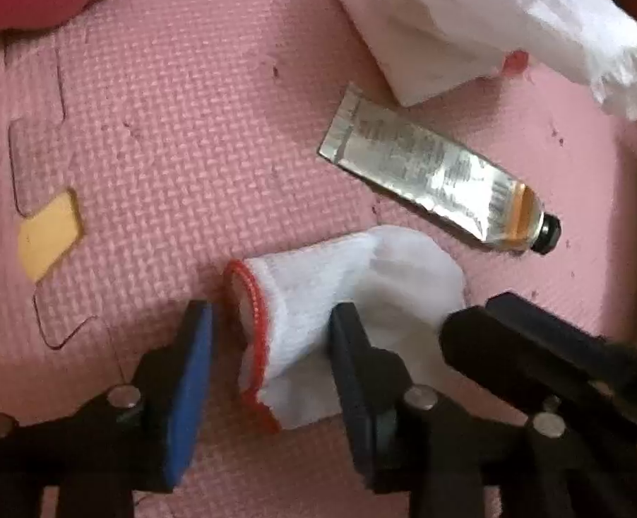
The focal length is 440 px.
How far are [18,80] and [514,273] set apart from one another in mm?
220

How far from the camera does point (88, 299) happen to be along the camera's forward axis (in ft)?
0.383

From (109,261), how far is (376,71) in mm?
135

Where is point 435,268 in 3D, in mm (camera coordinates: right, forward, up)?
(38, 138, -4)

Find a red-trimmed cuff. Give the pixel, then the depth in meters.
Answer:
[293, 316], 0.116 meters

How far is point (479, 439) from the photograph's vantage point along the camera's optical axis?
0.250 ft

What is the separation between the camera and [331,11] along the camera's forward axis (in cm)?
17.6

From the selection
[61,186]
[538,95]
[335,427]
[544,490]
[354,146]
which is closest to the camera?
[544,490]

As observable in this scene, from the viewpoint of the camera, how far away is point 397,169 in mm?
166

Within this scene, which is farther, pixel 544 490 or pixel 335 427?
pixel 335 427

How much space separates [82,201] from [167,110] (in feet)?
0.143

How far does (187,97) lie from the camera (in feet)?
0.460

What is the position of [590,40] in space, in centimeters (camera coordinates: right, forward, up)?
(7.6, 8.9, 5.5)

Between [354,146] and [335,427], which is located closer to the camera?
[335,427]

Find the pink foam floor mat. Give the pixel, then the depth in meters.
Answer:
(159, 117), 0.135 meters

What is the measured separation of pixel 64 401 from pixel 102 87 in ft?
0.346

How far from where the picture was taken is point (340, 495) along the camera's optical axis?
136 millimetres

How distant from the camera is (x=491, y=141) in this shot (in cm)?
19.9

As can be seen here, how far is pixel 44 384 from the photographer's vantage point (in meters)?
0.107
